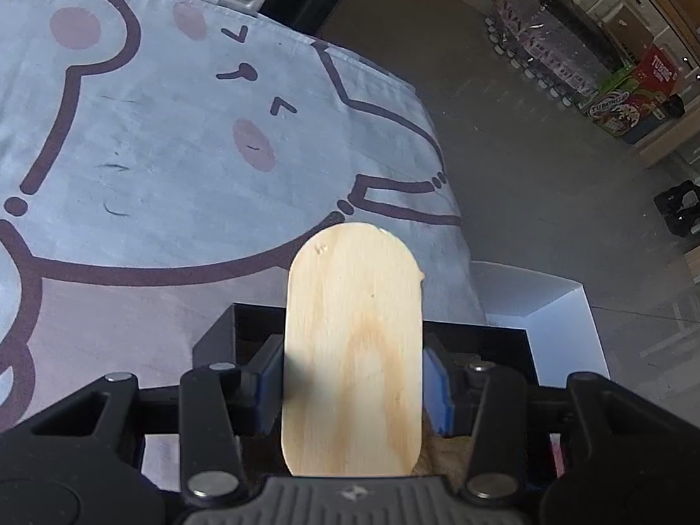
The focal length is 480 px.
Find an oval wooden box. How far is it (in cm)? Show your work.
Pixel: (355, 345)
Edges: (284, 349), (422, 349)
Apparent span = 422 - 284 = 138 px
Physical span ≈ 4.1 cm
Distance from the camera = focal length · physical span / apparent span = 480 · 4.1 / 138 = 14.3 cm
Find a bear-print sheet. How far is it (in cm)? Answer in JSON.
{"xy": [101, 154], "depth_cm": 26.7}
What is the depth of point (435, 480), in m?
0.06
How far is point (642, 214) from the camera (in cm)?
134.7
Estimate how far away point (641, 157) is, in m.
1.67
